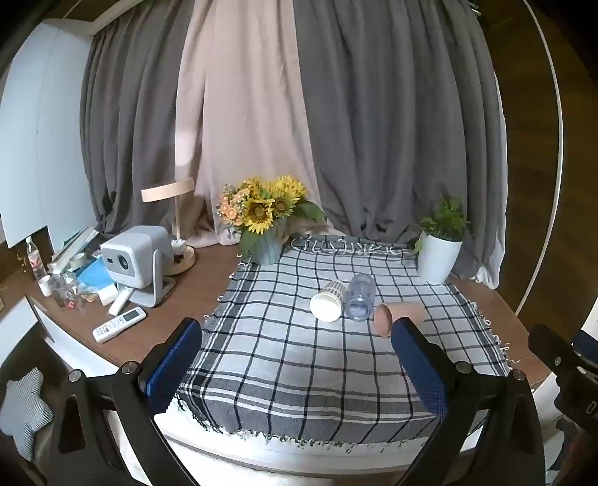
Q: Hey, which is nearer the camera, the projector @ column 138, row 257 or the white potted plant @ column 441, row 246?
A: projector
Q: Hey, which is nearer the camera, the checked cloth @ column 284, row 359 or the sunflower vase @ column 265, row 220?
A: checked cloth
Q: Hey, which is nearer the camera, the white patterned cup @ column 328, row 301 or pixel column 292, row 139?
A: white patterned cup @ column 328, row 301
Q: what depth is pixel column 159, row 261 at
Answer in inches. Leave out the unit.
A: 20.1
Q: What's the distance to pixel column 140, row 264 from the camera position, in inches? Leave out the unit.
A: 17.9
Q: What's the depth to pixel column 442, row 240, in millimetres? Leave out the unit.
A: 560
